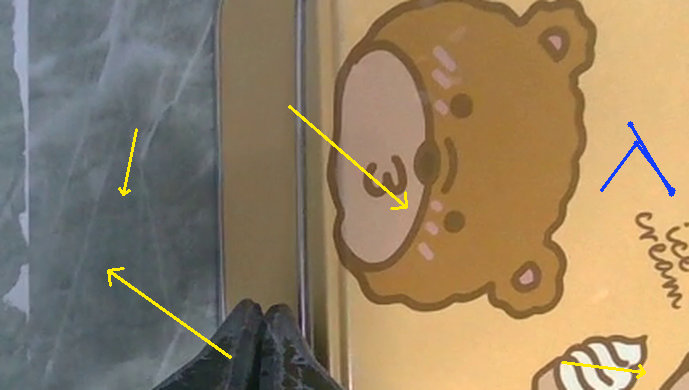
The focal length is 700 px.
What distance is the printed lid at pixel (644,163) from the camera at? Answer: Approx. 145 millimetres.
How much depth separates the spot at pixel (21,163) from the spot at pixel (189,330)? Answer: Approx. 32 millimetres.
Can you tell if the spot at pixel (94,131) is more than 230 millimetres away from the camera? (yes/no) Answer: No.
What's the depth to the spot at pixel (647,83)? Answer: Approx. 142 millimetres.
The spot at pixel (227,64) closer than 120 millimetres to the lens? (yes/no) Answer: No.
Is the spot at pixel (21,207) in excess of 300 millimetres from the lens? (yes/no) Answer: No.
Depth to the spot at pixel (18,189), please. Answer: Approx. 141 millimetres.
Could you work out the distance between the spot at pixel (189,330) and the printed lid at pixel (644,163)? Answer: Approx. 111 millimetres.
